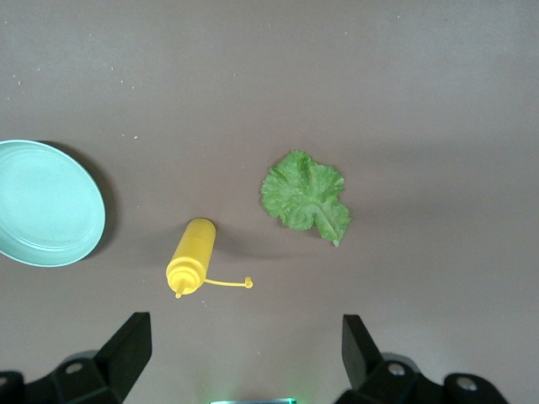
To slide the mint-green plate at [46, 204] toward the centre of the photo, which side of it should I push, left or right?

left

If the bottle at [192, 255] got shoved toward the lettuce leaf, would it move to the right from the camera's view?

yes

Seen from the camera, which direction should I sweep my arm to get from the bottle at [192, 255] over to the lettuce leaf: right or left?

right

